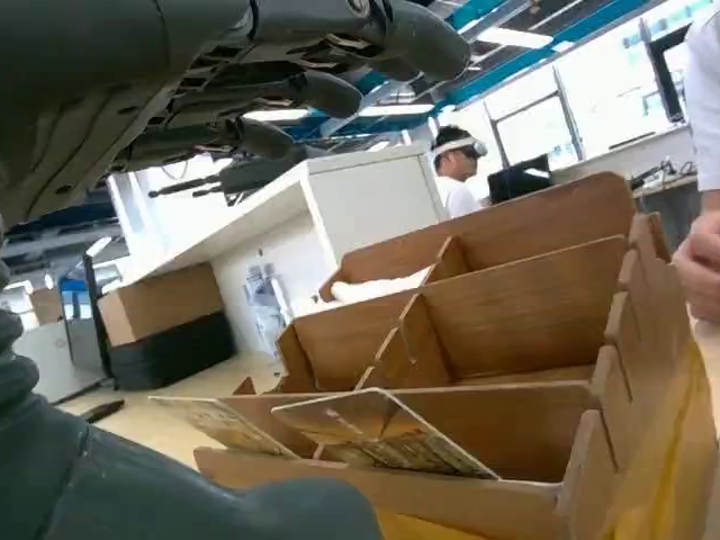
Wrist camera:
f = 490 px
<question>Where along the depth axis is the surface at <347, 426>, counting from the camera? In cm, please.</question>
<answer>approximately 14.0 cm</answer>
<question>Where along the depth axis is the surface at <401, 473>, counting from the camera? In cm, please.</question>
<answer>approximately 14.7 cm</answer>
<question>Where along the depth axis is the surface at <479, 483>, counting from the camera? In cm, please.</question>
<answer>approximately 12.6 cm</answer>
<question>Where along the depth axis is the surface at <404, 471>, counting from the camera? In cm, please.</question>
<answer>approximately 14.6 cm</answer>
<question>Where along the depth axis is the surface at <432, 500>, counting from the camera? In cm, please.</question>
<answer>approximately 13.9 cm</answer>
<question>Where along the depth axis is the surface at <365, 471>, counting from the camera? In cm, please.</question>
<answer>approximately 15.7 cm</answer>
